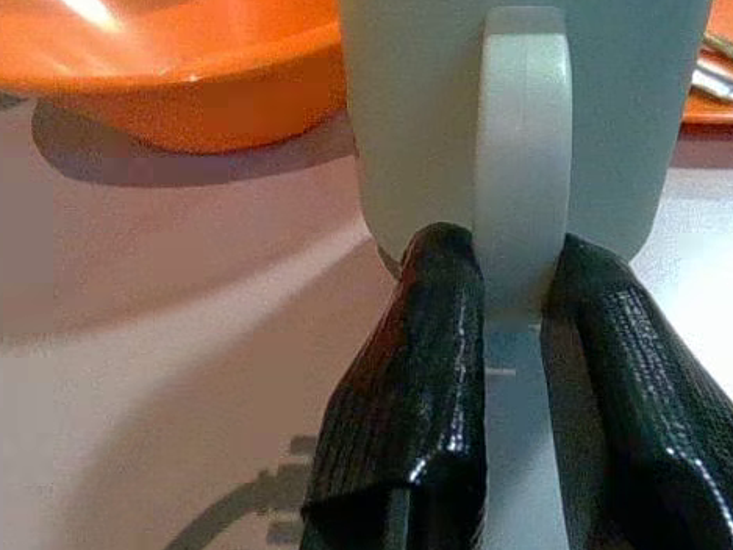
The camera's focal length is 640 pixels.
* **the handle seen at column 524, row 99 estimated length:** 0.05 m.
